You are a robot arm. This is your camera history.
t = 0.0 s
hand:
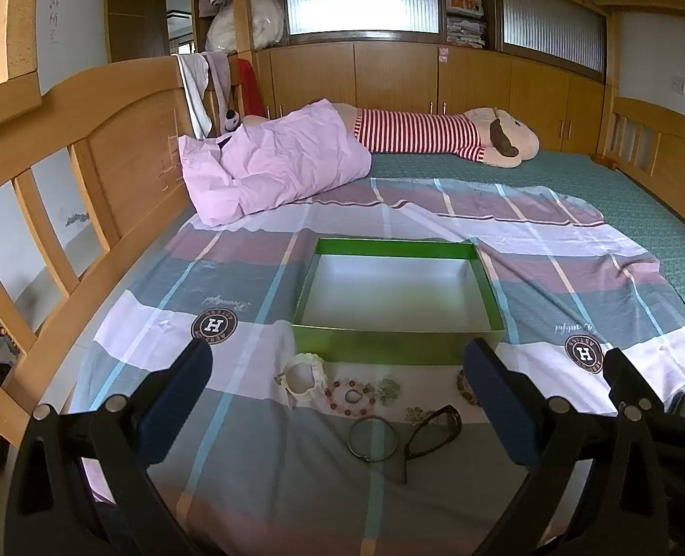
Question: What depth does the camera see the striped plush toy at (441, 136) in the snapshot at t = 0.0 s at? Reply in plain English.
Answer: Roughly 1.079 m.

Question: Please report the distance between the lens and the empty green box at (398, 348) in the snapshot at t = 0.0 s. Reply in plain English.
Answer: Close to 0.380 m.

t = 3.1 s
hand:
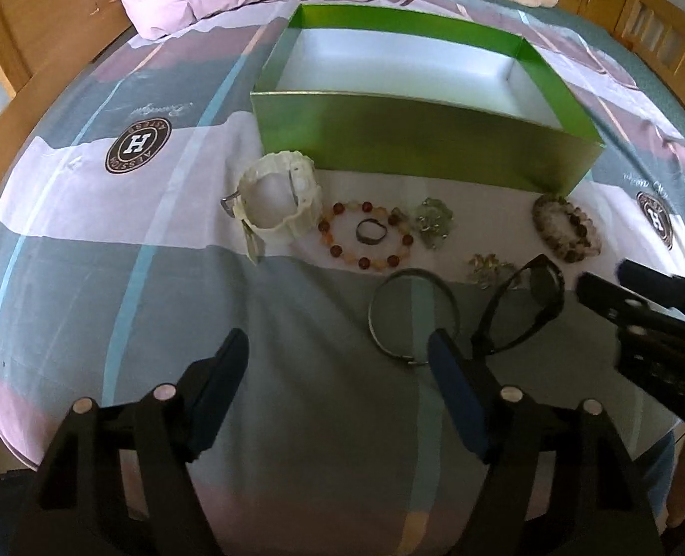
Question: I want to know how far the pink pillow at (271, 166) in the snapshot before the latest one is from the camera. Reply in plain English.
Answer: 0.753 m, roughly.

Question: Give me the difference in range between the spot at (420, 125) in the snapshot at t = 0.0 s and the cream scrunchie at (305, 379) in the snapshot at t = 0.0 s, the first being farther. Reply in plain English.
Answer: By about 0.693 m.

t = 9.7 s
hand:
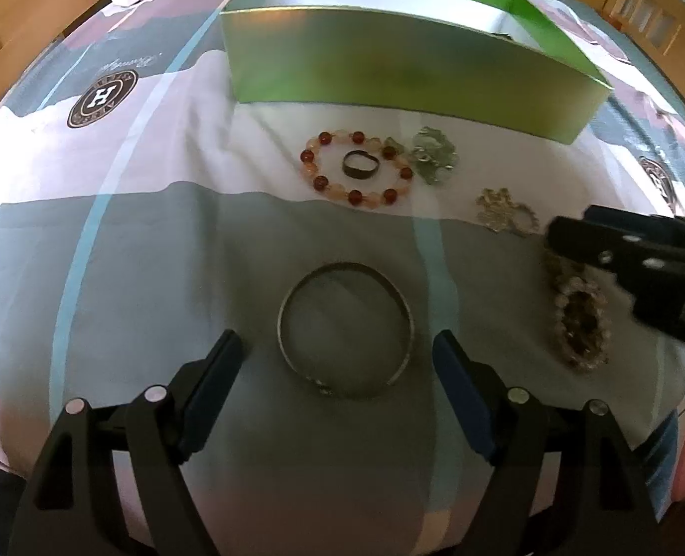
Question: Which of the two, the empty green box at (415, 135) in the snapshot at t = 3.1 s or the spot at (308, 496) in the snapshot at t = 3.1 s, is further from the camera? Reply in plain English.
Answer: The more distant is the empty green box at (415, 135) in the snapshot at t = 3.1 s.

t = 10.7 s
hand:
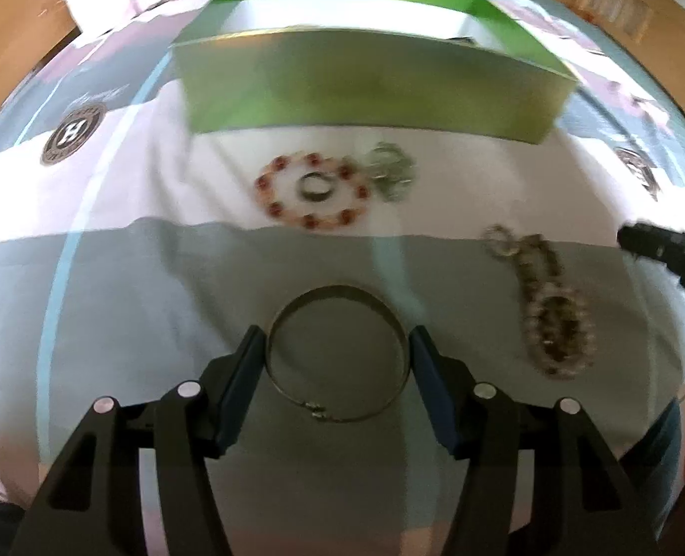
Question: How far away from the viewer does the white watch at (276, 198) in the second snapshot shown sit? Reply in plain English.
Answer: Around 0.211 m.

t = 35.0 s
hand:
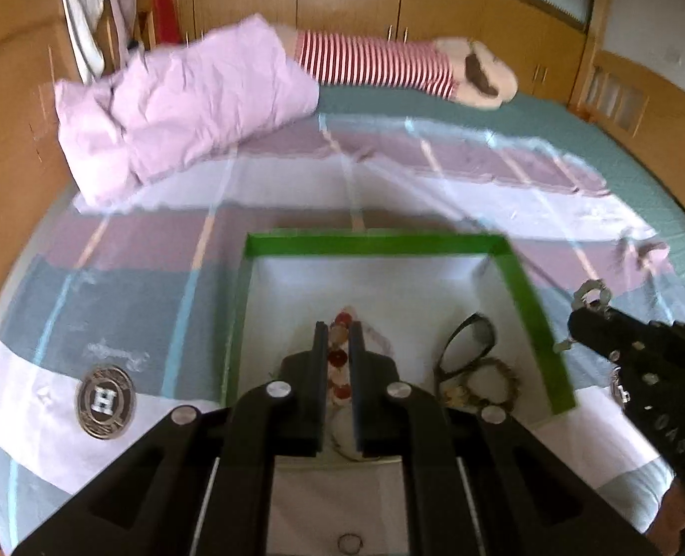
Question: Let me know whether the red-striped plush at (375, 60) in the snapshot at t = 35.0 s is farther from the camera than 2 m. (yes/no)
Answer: no

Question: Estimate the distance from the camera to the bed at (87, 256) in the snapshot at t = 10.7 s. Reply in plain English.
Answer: 0.138 m from the camera.

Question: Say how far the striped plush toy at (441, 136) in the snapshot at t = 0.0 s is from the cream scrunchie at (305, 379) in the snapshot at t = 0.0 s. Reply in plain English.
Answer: Somewhere around 1.070 m.

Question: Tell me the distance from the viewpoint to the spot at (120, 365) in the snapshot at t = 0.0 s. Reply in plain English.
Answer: It's about 0.389 m away.

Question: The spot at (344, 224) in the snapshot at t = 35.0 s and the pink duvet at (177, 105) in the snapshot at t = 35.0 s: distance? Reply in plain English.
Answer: It comes to 0.371 m.

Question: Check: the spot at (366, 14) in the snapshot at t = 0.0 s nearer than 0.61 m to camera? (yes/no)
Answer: no

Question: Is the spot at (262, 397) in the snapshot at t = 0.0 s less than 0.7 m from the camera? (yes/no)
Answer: yes

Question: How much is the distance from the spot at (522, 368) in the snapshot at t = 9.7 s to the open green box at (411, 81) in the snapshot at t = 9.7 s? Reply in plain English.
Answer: Roughly 0.177 m.

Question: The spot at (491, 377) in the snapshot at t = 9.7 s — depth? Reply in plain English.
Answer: 0.077 m from the camera.

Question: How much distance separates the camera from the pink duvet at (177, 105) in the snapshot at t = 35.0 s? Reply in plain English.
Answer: About 0.416 m from the camera.

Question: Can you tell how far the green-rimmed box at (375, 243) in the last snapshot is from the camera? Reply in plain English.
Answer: Around 0.296 m.

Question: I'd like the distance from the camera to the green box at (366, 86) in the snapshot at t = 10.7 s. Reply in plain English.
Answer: Somewhere near 0.157 m.

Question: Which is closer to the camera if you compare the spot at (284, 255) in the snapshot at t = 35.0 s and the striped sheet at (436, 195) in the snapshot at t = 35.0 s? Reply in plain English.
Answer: Should be the spot at (284, 255) in the snapshot at t = 35.0 s.

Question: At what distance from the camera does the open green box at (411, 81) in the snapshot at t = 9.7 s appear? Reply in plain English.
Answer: Close to 0.159 m.

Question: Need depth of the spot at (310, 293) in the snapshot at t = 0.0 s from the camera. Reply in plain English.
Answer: I'd estimate 0.477 m.

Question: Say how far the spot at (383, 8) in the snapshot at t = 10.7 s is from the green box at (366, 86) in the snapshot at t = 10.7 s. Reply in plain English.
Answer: The distance is about 0.201 m.

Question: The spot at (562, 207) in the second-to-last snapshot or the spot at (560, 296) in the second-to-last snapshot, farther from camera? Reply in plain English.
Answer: The more distant is the spot at (562, 207) in the second-to-last snapshot.

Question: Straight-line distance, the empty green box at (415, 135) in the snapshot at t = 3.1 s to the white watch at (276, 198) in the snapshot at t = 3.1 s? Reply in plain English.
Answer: ~0.107 m

